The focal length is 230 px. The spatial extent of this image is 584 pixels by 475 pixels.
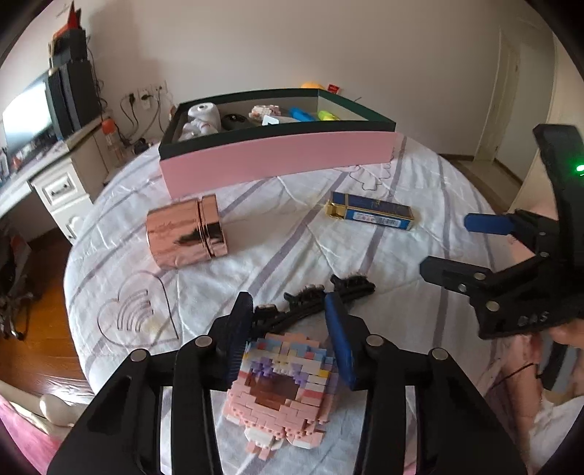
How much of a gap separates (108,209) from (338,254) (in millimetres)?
244

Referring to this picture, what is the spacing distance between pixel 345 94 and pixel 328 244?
1.477 metres

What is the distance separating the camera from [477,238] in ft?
0.546

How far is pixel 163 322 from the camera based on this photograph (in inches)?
4.62

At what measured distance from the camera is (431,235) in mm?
172

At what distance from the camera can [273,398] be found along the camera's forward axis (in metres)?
0.079

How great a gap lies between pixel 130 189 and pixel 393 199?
0.295m

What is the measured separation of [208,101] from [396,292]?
39.7cm

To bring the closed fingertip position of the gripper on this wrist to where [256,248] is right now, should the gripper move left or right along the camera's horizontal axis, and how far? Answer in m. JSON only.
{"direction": "left", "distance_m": 0.021}

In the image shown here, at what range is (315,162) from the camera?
0.762 feet

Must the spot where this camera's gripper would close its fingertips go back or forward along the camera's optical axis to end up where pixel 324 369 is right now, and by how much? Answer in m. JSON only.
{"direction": "back", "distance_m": 0.045}

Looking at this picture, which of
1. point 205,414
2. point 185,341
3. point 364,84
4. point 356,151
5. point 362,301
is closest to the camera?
point 205,414

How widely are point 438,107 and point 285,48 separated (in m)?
1.501

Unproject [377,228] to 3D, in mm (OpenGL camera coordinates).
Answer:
(76, 9, -177)

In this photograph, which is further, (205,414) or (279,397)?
(279,397)

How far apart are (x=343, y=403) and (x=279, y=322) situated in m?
0.057

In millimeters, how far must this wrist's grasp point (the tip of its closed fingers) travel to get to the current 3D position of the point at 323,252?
47

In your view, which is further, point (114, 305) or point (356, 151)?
point (356, 151)

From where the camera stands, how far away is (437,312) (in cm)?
12.1

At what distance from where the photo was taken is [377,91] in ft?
4.100

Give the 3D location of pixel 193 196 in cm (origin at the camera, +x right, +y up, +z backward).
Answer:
(-9.3, 4.4, -20.8)

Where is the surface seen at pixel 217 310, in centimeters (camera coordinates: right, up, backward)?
(-4.1, -4.2, -12.6)

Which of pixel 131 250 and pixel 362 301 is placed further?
pixel 131 250

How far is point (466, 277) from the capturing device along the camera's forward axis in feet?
0.307

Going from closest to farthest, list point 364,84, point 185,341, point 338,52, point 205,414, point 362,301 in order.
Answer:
point 205,414 < point 185,341 < point 362,301 < point 338,52 < point 364,84

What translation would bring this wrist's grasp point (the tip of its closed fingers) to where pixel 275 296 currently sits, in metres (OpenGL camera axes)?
(-0.006, 0.001, -0.003)

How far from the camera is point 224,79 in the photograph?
956 millimetres
